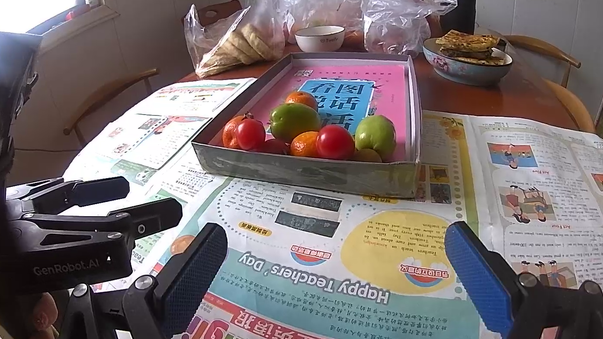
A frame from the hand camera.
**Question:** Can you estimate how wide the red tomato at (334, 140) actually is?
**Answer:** 0.031 m

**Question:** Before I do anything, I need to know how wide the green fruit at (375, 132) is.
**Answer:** 0.038 m

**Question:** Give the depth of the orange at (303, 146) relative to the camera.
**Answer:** 0.232 m

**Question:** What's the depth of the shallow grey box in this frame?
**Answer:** 0.218 m

